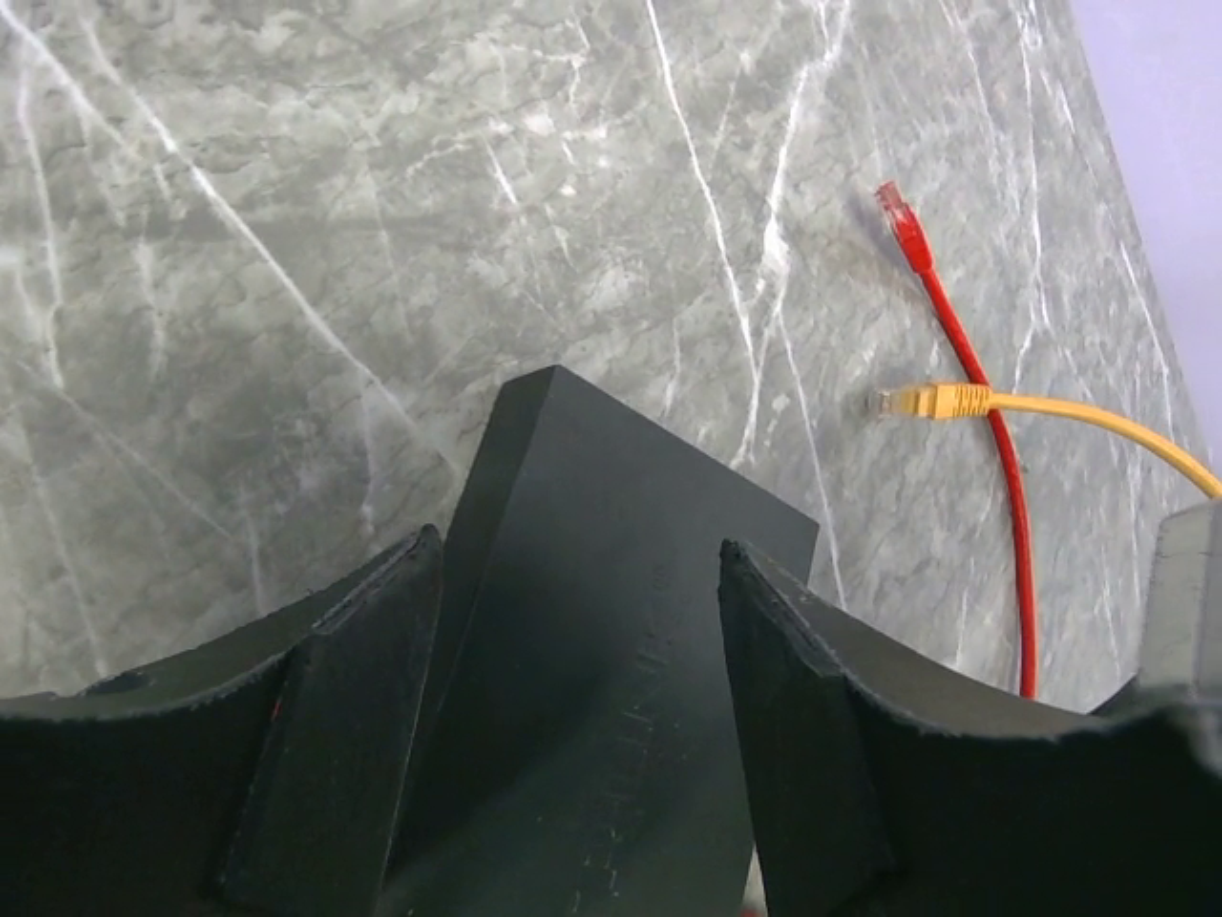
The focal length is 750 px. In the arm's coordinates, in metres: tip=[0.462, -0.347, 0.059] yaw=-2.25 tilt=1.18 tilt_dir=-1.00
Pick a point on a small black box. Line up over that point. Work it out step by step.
Small black box: at (611, 650)
Going straight down, the gripper lands at: (538, 555)
Error right in the image ≈ 0.021 m
Error up in the image ≈ -0.020 m
Image right, in the arm's axes = (cos(yaw), sin(yaw)) = (cos(-2.25), sin(-2.25)) = (-0.628, -0.778)
Image up, in the arm's axes = (-sin(yaw), cos(yaw)) = (0.778, -0.628)
Move = error right × image right + error up × image up = 0.021 × (-0.628, -0.778) + (-0.020) × (0.778, -0.628) = (-0.029, -0.004) m
Target = tip + move = (0.462, -0.347) + (-0.029, -0.004) = (0.433, -0.351) m
Distance to move = √((-0.029)² + (-0.004)²) = 0.029 m
Already lined up (within 0.02 m)? 0.029 ≥ 0.02, so no
